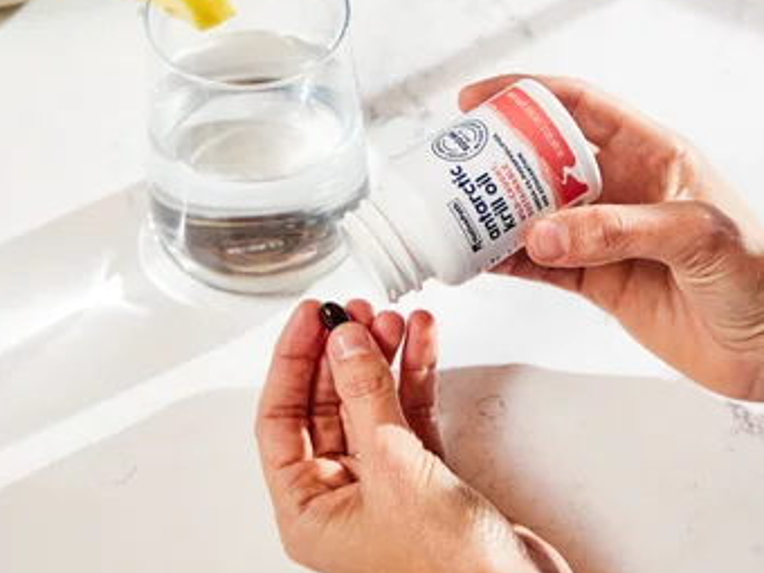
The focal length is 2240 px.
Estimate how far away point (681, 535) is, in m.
0.819
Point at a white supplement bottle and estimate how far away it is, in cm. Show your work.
Location: (473, 192)
Edge pixels: (360, 264), (576, 124)
Span in pixels = √((576 - 360)² + (264 - 124)²) = 257 px
Actual span ≈ 9.1 cm
Distance from the camera = focal length × actual span / span in pixels = 2240 × 9.1 / 257 = 79.3 cm
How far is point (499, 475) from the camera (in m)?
0.835
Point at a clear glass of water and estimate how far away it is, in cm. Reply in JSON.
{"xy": [255, 124], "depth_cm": 85.8}
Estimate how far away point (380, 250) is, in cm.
78.9
